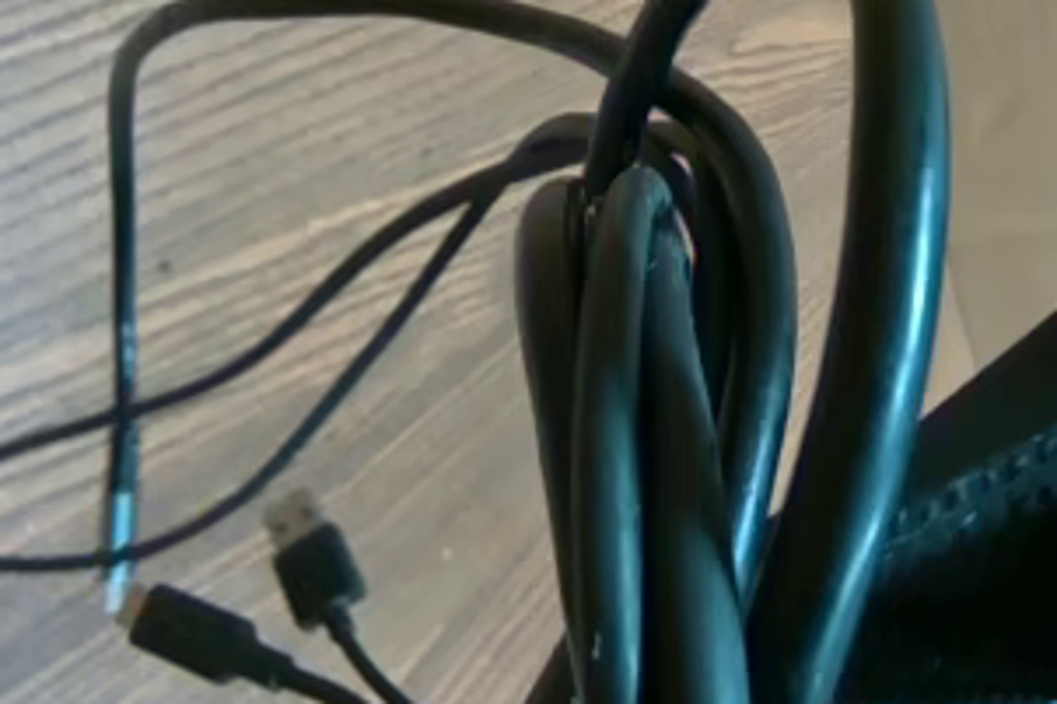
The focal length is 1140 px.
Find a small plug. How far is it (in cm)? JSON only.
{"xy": [323, 586], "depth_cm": 39.0}
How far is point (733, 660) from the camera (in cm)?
7.2
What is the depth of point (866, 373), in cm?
7.5
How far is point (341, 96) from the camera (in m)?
0.44
